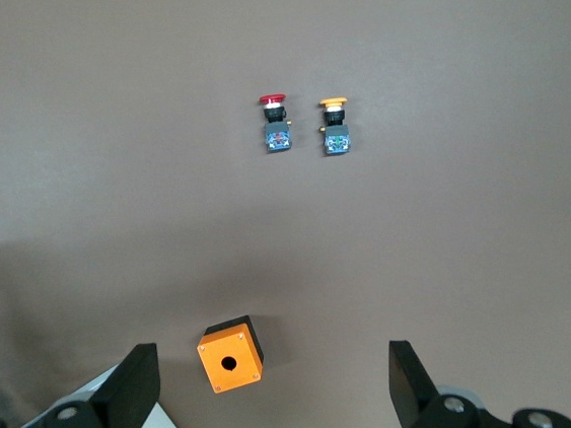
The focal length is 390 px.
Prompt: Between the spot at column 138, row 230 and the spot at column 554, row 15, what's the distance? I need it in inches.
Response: Approximately 26.9 in

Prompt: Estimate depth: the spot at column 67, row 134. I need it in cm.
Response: Approximately 58.8 cm

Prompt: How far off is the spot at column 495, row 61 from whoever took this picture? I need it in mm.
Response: Approximately 547 mm

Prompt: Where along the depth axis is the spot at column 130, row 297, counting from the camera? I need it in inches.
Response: Approximately 24.6 in

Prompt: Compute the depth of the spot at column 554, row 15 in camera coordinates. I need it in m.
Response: Approximately 0.534 m

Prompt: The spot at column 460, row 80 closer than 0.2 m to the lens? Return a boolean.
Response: False

